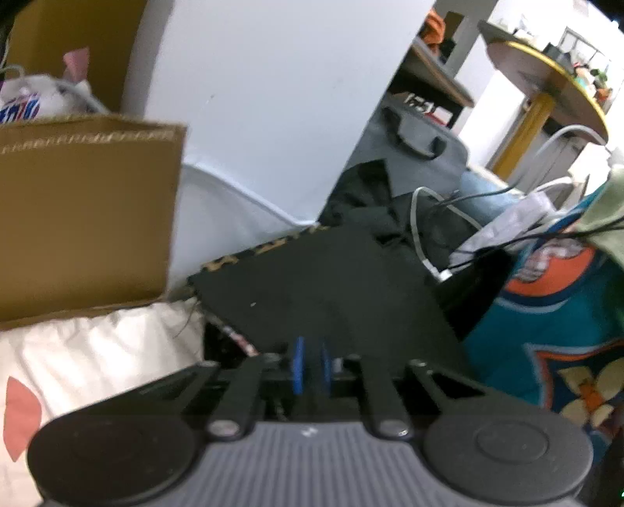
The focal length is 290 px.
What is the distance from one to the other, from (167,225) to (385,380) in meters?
0.20

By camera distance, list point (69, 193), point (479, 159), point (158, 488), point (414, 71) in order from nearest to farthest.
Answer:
point (158, 488)
point (69, 193)
point (414, 71)
point (479, 159)

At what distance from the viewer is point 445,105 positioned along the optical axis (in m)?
0.53

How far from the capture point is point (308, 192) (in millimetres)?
308

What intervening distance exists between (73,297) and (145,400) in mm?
230

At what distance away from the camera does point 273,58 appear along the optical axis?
0.575ft

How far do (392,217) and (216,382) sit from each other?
39.2 centimetres

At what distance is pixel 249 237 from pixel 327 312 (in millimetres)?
116

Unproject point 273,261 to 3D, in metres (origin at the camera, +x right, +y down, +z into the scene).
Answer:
(-0.033, -0.010, 0.262)

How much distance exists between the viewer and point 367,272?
0.985ft

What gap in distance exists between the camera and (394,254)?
376 mm

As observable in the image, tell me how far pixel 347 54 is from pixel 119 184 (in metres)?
0.21

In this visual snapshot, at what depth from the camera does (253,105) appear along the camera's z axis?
19.9 cm

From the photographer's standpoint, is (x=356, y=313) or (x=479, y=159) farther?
(x=479, y=159)

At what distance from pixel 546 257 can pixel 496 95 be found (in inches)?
65.54

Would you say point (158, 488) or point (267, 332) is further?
point (267, 332)

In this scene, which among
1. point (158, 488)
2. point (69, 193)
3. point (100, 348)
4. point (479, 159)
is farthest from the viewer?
point (479, 159)

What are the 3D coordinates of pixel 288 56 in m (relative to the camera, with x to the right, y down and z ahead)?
(-0.018, -0.170, 0.179)

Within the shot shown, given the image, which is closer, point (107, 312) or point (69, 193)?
point (69, 193)

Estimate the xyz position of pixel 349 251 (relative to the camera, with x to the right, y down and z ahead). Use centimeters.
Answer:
(4.2, -2.2, 31.0)

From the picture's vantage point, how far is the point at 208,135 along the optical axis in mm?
197

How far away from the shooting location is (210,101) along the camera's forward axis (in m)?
0.18

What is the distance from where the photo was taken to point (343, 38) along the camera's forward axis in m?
0.18
